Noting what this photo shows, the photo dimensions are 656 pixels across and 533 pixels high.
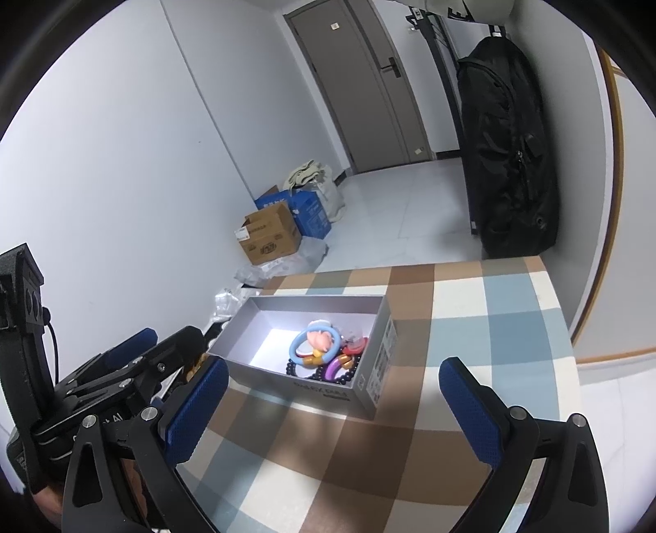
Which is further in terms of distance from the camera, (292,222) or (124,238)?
(292,222)

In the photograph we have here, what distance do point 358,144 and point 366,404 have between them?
2536 millimetres

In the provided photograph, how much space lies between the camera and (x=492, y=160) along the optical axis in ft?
1.05

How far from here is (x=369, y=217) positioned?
151.9 centimetres

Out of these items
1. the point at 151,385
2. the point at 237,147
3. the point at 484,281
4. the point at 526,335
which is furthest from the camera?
the point at 237,147

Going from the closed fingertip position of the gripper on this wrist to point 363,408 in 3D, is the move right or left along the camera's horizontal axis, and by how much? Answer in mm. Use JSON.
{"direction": "right", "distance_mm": 22}

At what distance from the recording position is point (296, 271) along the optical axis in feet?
3.76

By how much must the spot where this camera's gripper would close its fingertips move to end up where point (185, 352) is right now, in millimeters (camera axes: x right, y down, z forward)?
(-85, 2, -7)

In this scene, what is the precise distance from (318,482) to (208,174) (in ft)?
4.29

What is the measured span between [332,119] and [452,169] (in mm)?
1235

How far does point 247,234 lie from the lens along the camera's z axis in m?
1.15

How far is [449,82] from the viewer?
597mm

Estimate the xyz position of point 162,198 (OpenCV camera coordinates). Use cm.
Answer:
(-74.0, -37.3, 86.2)

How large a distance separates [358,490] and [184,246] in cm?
112.6

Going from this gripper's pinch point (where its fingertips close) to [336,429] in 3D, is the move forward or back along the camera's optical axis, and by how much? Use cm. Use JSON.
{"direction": "forward", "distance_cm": 7.1}

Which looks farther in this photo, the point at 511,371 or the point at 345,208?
the point at 345,208

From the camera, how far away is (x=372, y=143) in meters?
2.18

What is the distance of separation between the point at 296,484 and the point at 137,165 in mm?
1179

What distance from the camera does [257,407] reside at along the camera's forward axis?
0.25 metres

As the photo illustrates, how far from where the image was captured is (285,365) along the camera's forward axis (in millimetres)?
283

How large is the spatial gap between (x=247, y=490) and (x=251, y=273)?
111.6 cm

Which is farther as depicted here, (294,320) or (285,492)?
(294,320)

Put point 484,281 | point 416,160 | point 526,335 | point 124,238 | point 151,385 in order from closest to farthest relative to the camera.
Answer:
point 151,385 < point 526,335 < point 484,281 < point 124,238 < point 416,160

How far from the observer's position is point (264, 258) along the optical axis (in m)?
1.22

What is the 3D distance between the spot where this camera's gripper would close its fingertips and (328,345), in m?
0.12

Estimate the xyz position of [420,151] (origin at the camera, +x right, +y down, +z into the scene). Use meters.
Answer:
(0.815, -1.258, 2.058)

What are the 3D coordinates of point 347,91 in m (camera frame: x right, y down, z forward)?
(0.124, -1.815, 1.860)
